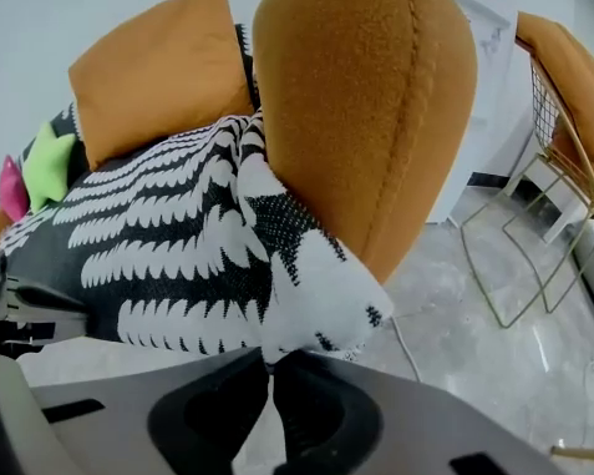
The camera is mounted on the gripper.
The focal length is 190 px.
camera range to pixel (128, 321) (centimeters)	12.2
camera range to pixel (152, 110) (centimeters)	32.3
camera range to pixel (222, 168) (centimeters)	14.7
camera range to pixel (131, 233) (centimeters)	16.2
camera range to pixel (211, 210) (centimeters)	12.6
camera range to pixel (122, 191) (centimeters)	23.9
